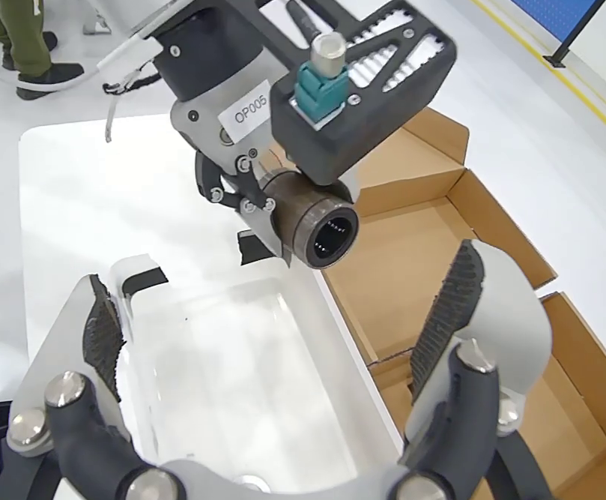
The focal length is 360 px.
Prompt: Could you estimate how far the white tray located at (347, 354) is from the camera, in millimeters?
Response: 342mm

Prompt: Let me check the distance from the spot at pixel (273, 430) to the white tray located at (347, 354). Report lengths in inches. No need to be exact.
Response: 5in

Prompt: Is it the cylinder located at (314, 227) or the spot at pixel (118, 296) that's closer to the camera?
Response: the cylinder located at (314, 227)

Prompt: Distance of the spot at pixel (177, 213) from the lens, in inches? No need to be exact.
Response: 19in

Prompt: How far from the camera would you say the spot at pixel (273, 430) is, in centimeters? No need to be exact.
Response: 37cm

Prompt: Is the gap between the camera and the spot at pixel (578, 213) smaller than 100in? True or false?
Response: true

